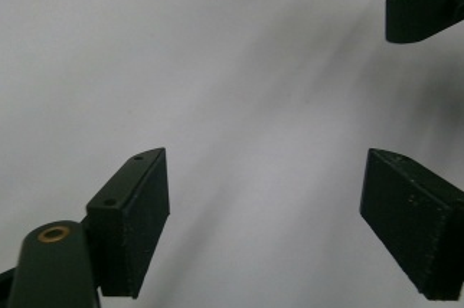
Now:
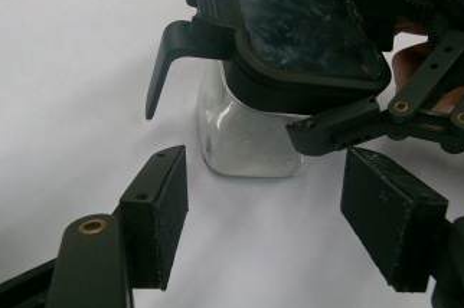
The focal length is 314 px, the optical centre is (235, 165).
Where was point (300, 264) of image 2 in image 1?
[223, 284]
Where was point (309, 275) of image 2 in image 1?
[233, 297]
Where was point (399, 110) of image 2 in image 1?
moved
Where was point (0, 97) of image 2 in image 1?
out of view
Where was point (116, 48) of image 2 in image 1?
out of view
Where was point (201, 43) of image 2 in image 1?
moved
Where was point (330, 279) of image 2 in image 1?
[260, 299]
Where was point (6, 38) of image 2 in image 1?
out of view
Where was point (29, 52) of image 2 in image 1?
out of view
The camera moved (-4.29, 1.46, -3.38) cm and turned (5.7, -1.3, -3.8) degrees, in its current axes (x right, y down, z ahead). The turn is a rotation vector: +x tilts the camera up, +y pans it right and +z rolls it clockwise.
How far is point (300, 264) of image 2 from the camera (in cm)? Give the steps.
Same point in image 1: (223, 284)
Lens distortion: small
Corrected for the turn = (223, 284) rotated by (-5.7, 1.3, 3.8) degrees = (220, 320)
Parallax in x = 220 - 300 = -80 px
Pixels from centre = 220 - 235 = -15 px
Depth = (focal length * move right - pixels from centre * move ahead) / parallax = (314 * (-4.29) - (-15) * (-3.38)) / (-80) = (-1347.06 - 50.7) / (-80) = -1397.76 / (-80) = 17.5 cm
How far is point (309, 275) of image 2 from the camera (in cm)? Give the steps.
Same point in image 1: (233, 297)
Lens distortion: small
Corrected for the turn = (233, 297) rotated by (-5.7, 1.3, 3.8) degrees = (230, 335)
Parallax in x = 230 - 309 = -79 px
Pixels from centre = 230 - 235 = -5 px
Depth = (focal length * move right - pixels from centre * move ahead) / parallax = (314 * (-4.29) - (-5) * (-3.38)) / (-79) = (-1347.06 - 16.9) / (-79) = -1363.96 / (-79) = 17.3 cm
